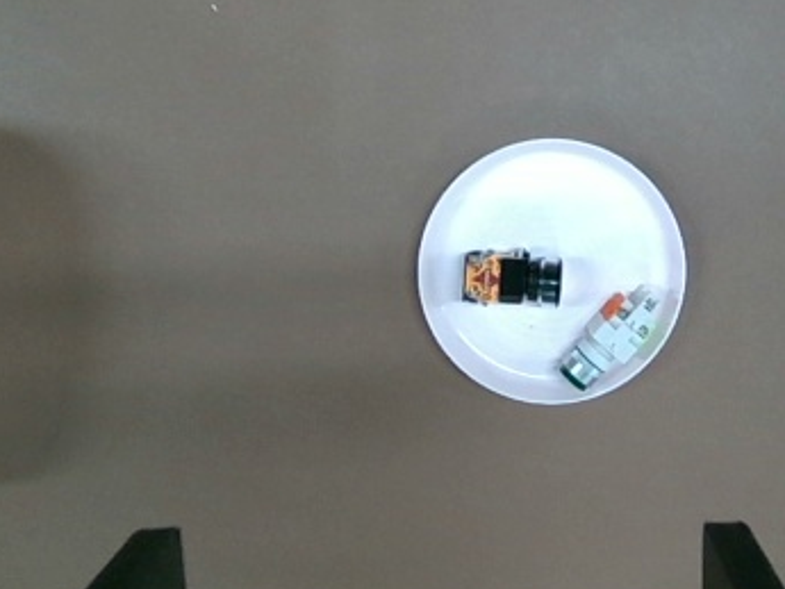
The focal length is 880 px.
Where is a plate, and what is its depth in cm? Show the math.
Pixel: (549, 196)
Endpoints: (417, 271), (686, 271)
Size in the image = 686 − 417 = 269 px
Actual size ≈ 18.6 cm
Distance = focal length × actual size / size in the image = 880 × 18.6 / 269 = 60.8 cm
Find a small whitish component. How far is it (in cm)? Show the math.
Pixel: (624, 321)
Endpoints: (569, 380), (658, 292)
Size in the image = √((658 − 569)² + (380 − 292)²) = 125 px
Actual size ≈ 8.6 cm
Distance = focal length × actual size / size in the image = 880 × 8.6 / 125 = 60.5 cm
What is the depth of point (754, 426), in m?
0.63
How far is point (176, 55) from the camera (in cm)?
61.1
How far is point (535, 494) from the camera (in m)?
0.63
